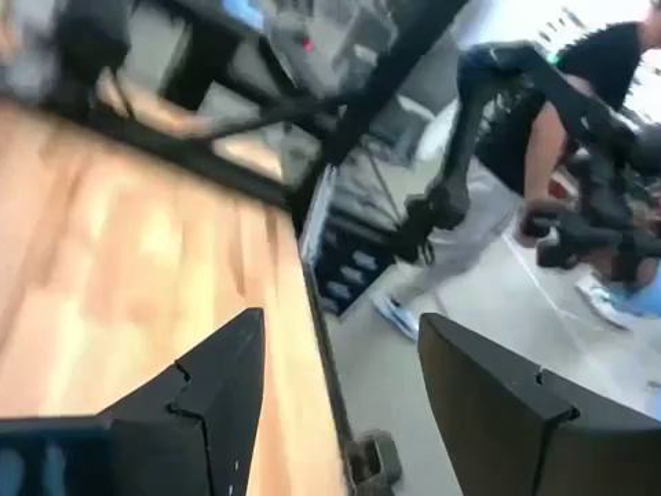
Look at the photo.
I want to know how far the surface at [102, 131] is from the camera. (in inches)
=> 24.3 in from the camera.
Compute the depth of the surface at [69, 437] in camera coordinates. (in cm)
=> 3.3 cm from the camera.
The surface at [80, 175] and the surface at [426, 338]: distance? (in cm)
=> Straight line: 58.2 cm.
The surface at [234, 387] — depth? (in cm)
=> The camera is 7.1 cm from the surface at [234, 387].
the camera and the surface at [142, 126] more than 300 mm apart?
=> yep
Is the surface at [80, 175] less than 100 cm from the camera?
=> yep
